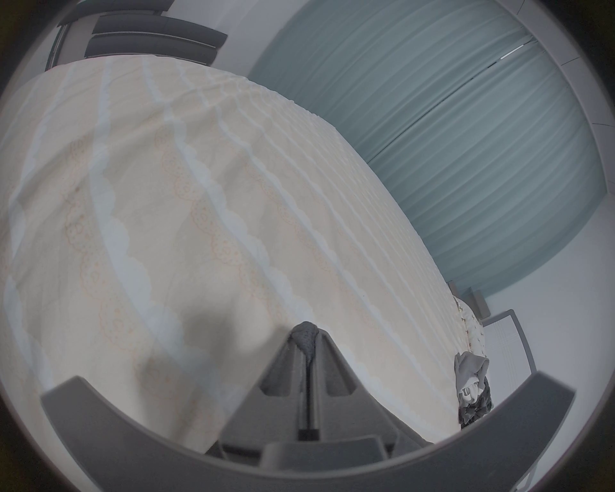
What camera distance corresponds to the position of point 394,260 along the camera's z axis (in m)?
0.32

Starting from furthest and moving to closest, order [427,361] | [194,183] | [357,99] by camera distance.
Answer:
[357,99] → [427,361] → [194,183]

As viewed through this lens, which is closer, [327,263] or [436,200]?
[327,263]

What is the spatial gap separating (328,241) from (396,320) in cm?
15.4

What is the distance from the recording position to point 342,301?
15.4cm

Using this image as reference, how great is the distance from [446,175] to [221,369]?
1.52 metres

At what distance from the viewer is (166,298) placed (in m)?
0.07

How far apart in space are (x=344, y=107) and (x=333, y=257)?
4.839 feet

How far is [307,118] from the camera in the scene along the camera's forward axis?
55.0 centimetres

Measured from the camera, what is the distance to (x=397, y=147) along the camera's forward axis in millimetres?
1050

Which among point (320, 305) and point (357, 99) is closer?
point (320, 305)

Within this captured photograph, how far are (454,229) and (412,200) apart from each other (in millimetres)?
437

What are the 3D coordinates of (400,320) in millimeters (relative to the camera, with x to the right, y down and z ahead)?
(141, 113, 216)

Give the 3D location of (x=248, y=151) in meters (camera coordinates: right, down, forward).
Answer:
(-0.069, -0.111, 0.174)

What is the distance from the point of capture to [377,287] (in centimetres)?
21.6

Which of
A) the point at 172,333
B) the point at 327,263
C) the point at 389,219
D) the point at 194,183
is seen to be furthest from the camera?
the point at 389,219

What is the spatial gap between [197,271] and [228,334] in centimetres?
4.0

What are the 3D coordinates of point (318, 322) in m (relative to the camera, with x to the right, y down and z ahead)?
(0.009, 0.060, 0.123)

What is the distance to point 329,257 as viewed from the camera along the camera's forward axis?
0.17 m

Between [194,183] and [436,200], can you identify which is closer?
[194,183]

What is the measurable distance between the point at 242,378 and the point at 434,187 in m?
1.49

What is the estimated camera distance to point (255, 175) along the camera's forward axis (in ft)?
0.53

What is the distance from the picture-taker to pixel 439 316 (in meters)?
0.41
